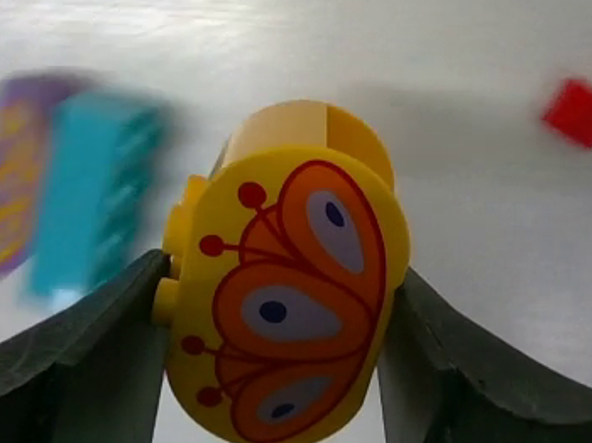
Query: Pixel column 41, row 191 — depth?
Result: about 18.4 centimetres
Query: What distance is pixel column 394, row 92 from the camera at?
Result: about 19.7 centimetres
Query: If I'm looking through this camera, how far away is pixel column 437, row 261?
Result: about 21.0 centimetres
